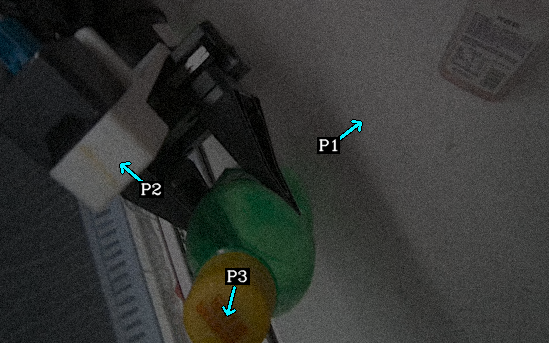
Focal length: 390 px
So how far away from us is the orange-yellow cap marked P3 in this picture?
about 125 millimeters
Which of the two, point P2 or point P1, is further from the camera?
point P1
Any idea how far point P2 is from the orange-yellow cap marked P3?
about 57 millimeters
